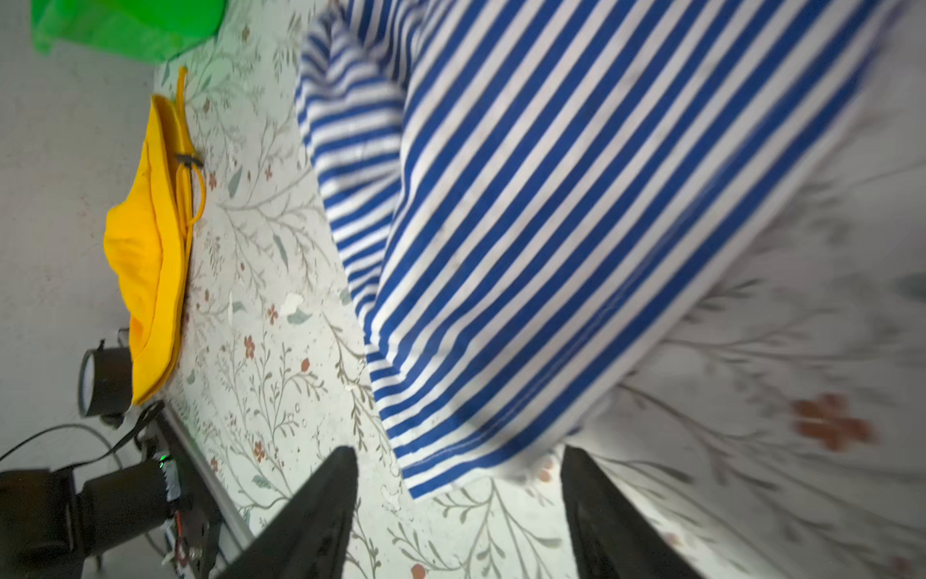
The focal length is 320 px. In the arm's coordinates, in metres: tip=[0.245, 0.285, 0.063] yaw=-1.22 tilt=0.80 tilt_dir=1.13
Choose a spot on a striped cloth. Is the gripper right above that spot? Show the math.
Striped cloth: at (557, 155)
Going straight down, the gripper lands at: (518, 422)
Gap right in the image ≈ 0.022 m
Gap up in the image ≈ 0.093 m
Image right, in the arm's axes = (cos(yaw), sin(yaw)) = (cos(-1.22), sin(-1.22)) = (0.344, -0.939)
Image up, in the arm's axes = (-sin(yaw), cos(yaw)) = (0.939, 0.344)
Move = gap right × image right + gap up × image up = 0.022 × (0.344, -0.939) + 0.093 × (0.939, 0.344) = (0.095, 0.011) m
Goal = tip + move = (0.245, 0.285) + (0.095, 0.011) = (0.340, 0.296) m
Distance to move = √(0.095² + 0.011²) = 0.096 m
Lined up (within 0.02 m)? 0.096 ≥ 0.02, so no
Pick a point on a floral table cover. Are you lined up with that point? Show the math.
Floral table cover: at (757, 437)
Going straight down, the gripper lands at: (518, 422)
Gap right in the image ≈ 0.072 m
Gap up in the image ≈ 0.008 m (measured in the arm's xy plane; from this camera angle, the point appears below the landing spot)
Image right, in the arm's axes = (cos(yaw), sin(yaw)) = (cos(-1.22), sin(-1.22)) = (0.344, -0.939)
Image up, in the arm's axes = (-sin(yaw), cos(yaw)) = (0.939, 0.344)
Move = gap right × image right + gap up × image up = 0.072 × (0.344, -0.939) + 0.008 × (0.939, 0.344) = (0.032, -0.065) m
Goal = tip + move = (0.245, 0.285) + (0.032, -0.065) = (0.277, 0.220) m
Distance to move = √(0.032² + (-0.065)²) = 0.072 m
Lined up (within 0.02 m)? 0.072 ≥ 0.02, so no
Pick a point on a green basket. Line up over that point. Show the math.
Green basket: at (146, 31)
Going straight down, the gripper lands at: (518, 422)
Gap right in the image ≈ -0.340 m
Gap up in the image ≈ 0.282 m
Image right, in the arm's axes = (cos(yaw), sin(yaw)) = (cos(-1.22), sin(-1.22)) = (0.344, -0.939)
Image up, in the arm's axes = (-sin(yaw), cos(yaw)) = (0.939, 0.344)
Move = gap right × image right + gap up × image up = -0.340 × (0.344, -0.939) + 0.282 × (0.939, 0.344) = (0.148, 0.416) m
Goal = tip + move = (0.245, 0.285) + (0.148, 0.416) = (0.393, 0.701) m
Distance to move = √(0.148² + 0.416²) = 0.442 m
Lined up before moving (within 0.02 m)? 0.442 ≥ 0.02, so no
